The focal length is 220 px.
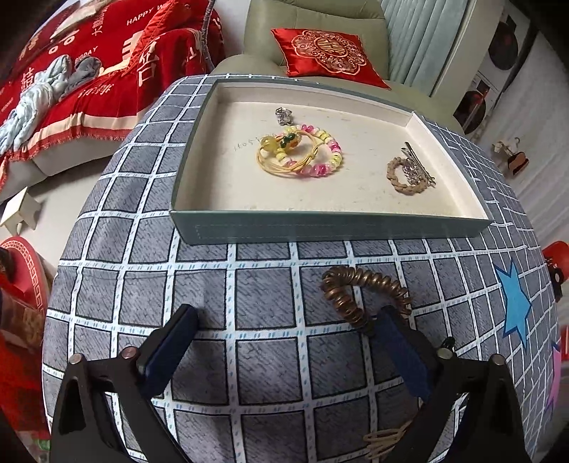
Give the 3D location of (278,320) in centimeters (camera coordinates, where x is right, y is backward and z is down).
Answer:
(-0.5, -11.8, 4.3)

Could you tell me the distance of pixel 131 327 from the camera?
3.98 inches

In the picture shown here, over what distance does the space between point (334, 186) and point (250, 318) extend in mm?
120

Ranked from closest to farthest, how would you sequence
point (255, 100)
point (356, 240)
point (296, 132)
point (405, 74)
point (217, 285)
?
point (217, 285) → point (356, 240) → point (296, 132) → point (255, 100) → point (405, 74)

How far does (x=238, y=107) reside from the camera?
0.224m

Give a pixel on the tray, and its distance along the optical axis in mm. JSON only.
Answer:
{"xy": [320, 228], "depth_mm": 131}

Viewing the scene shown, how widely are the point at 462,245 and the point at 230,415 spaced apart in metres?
0.244

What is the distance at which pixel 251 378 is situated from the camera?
0.100 meters

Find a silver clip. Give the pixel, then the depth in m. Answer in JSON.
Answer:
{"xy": [418, 164], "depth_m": 0.208}

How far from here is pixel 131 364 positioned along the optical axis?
0.056m

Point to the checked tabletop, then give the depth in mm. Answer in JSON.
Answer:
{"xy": [270, 285], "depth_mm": 128}

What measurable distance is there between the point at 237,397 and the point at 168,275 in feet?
0.272

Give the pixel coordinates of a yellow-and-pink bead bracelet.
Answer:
[302, 153]

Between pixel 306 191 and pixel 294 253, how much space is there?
53mm

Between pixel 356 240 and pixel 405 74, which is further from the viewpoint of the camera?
pixel 405 74

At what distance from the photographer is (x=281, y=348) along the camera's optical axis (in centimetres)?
11.1

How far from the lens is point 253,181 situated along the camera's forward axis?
163 millimetres

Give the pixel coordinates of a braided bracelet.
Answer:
(405,176)

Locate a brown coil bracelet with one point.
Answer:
(359, 289)

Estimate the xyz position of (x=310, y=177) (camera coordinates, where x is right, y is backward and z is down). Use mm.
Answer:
(20, -173, -54)

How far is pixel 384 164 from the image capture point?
20.5 cm

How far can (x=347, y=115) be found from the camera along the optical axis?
0.832ft

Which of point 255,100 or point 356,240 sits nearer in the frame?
point 356,240
